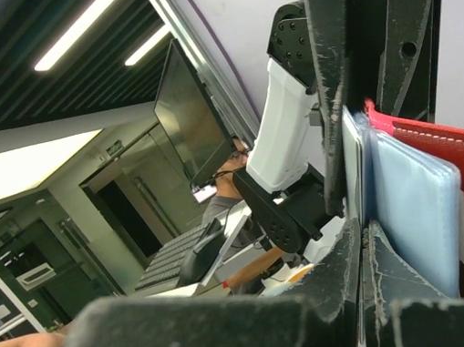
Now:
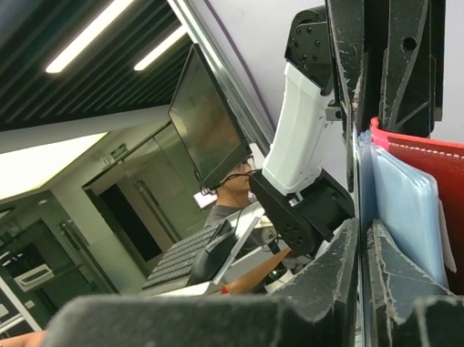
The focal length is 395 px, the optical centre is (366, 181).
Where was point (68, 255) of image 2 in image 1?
[69, 253]
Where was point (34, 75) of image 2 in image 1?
[22, 73]
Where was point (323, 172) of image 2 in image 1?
[310, 168]
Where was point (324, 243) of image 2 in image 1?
[312, 242]
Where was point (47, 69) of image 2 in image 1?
[36, 67]
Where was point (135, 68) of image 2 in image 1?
[126, 63]
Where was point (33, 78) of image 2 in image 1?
[22, 77]
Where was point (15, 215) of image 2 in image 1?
[13, 215]
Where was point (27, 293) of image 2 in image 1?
[30, 292]
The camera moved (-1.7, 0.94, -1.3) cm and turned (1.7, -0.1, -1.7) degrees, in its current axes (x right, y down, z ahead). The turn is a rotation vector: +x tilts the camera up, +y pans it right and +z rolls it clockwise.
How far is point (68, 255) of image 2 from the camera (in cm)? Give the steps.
In image 1: (69, 253)
Lens distortion: small
With the camera's turn undone = (69, 253) rotated by (-1.7, 0.1, 1.7) degrees = (66, 256)
Disparity in x = 66 − 68 = -2 px, too small to triangulate
Estimated depth ≈ 491.2 cm
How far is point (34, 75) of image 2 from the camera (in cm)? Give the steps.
In image 1: (22, 73)
Lens distortion: small
With the camera's turn undone = (22, 73) rotated by (-1.7, 0.1, 1.7) degrees = (29, 76)
Disparity in x = 29 − 34 = -5 px, too small to triangulate
Estimated depth ≈ 297.8 cm
